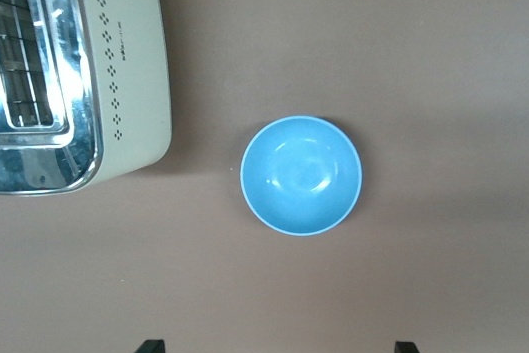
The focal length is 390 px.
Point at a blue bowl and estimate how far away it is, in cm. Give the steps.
Location: (302, 174)
Opposite edges: (240, 176), (361, 176)
Size in pixels = 361 - 240 = 121 px
Physical size ≈ 13.7 cm
Distance from the camera = focal length * physical size / size in pixels = 390 * 13.7 / 121 = 44.2 cm
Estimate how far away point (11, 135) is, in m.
0.309
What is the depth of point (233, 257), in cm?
52.2
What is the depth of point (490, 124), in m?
0.453
